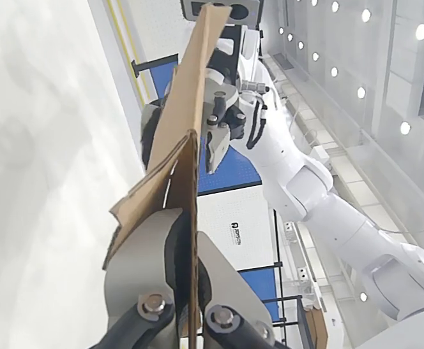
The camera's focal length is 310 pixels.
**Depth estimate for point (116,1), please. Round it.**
Roughly 2.7 metres.

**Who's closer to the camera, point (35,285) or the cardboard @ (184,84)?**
Going with the cardboard @ (184,84).

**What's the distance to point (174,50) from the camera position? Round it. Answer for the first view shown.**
Maybe 2.9 metres.

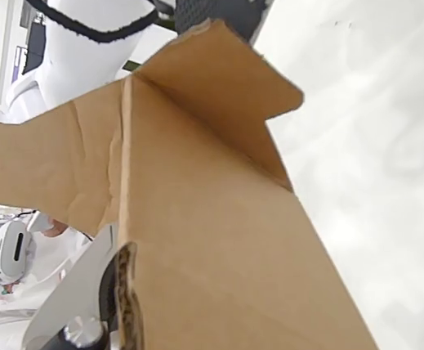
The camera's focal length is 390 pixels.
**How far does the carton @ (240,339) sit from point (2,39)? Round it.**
Best guess: 7.1 metres.

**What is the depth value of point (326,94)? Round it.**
The depth is 0.4 metres.

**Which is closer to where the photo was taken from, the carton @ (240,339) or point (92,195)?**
The carton @ (240,339) is closest.

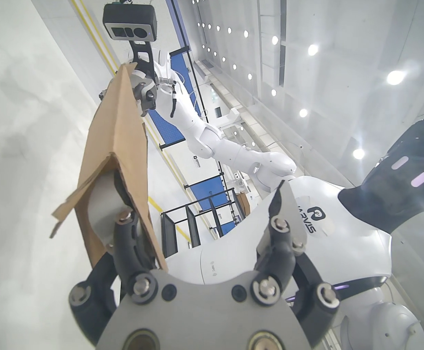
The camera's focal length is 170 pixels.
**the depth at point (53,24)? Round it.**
That's 1.3 metres.

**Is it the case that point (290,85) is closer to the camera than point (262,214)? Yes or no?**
No

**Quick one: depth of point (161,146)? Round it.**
About 3.4 metres.

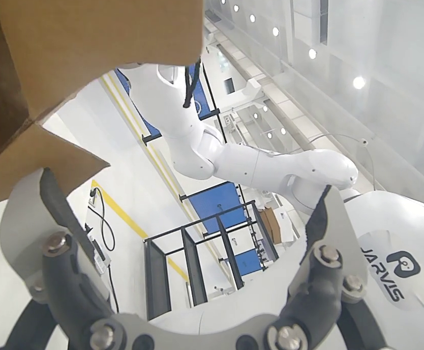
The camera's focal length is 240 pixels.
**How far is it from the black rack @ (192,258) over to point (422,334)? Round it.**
Estimated: 1.9 metres.

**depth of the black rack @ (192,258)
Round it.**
The depth is 2.1 metres.

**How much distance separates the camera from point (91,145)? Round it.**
It's roughly 2.0 metres from the lens.

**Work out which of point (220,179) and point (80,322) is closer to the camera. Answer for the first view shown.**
Looks like point (80,322).

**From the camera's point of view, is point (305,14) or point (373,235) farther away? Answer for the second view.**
Point (305,14) is the farther one.

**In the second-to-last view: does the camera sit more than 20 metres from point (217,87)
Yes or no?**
No

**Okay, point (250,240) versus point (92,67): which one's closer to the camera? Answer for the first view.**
point (92,67)

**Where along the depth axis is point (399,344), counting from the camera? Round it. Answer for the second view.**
About 0.3 metres.

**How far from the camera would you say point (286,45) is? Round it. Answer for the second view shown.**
Roughly 0.5 metres from the viewpoint.

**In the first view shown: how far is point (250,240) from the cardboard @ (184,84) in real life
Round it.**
About 3.9 metres.

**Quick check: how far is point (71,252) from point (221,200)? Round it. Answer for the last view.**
Just about 4.1 metres.

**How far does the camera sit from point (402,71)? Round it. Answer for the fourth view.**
Estimated at 3.5 metres.

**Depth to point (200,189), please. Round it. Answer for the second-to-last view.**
Point (200,189) sits about 4.2 metres away.

